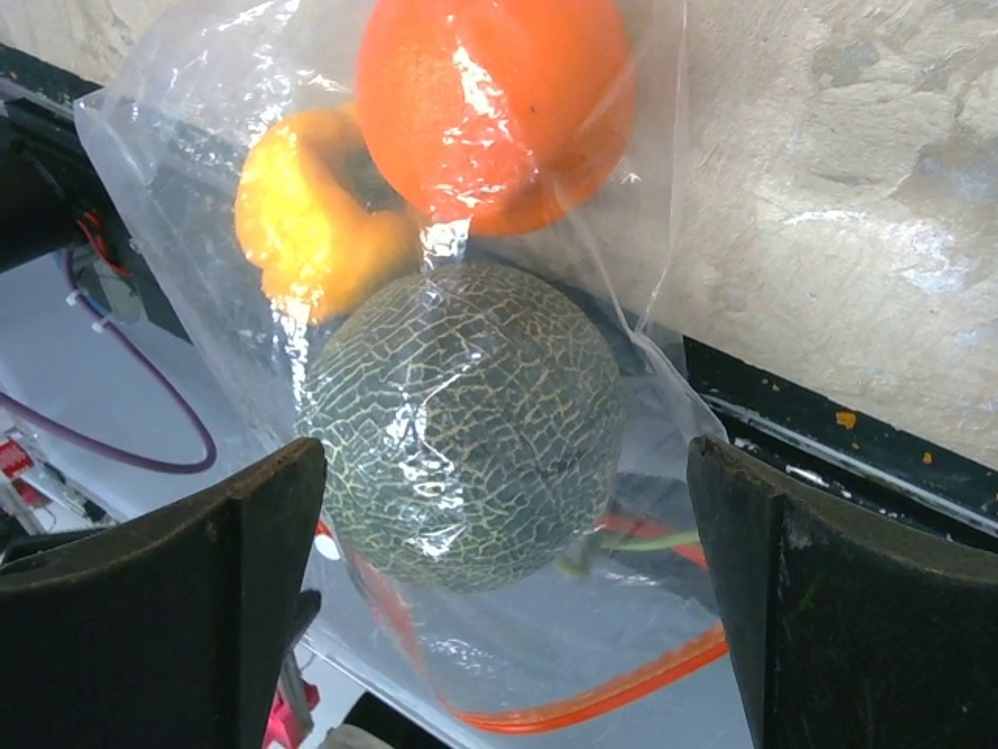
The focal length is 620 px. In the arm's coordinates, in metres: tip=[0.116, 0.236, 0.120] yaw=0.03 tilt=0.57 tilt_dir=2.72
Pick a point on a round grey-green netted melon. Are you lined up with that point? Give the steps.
Round grey-green netted melon: pixel (462, 406)
Spot straight below the gripper: (658, 262)
Gap right in the image ≈ -0.026 m
Gap up in the image ≈ -0.012 m
Image right, in the arm's axes = (cos(yaw), sin(yaw)) = (cos(0.03), sin(0.03)) = (1.000, 0.030)
Image up, in the arm's axes = (-sin(yaw), cos(yaw)) = (-0.030, 1.000)
Move = gap right × image right + gap up × image up = -0.026 × (1.000, 0.030) + (-0.012) × (-0.030, 1.000) = (-0.026, -0.013) m
New position = tip + move = (0.116, 0.236) + (-0.026, -0.013) = (0.090, 0.223) m
Length of the move = √((-0.026)² + (-0.013)²) = 0.029 m
Lined up (within 0.02 m)? 0.029 ≥ 0.02, so no
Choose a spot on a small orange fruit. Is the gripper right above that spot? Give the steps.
Small orange fruit: pixel (496, 105)
Spot straight below the gripper: (658, 262)
Gap right in the image ≈ -0.023 m
Gap up in the image ≈ 0.068 m
Image right, in the arm's axes = (cos(yaw), sin(yaw)) = (cos(0.03), sin(0.03)) = (1.000, 0.030)
Image up, in the arm's axes = (-sin(yaw), cos(yaw)) = (-0.030, 1.000)
Move = gap right × image right + gap up × image up = -0.023 × (1.000, 0.030) + 0.068 × (-0.030, 1.000) = (-0.025, 0.067) m
New position = tip + move = (0.116, 0.236) + (-0.025, 0.067) = (0.091, 0.303) m
Length of the move = √((-0.025)² + 0.067²) = 0.072 m
Lined up (within 0.02 m)? 0.072 ≥ 0.02, so no
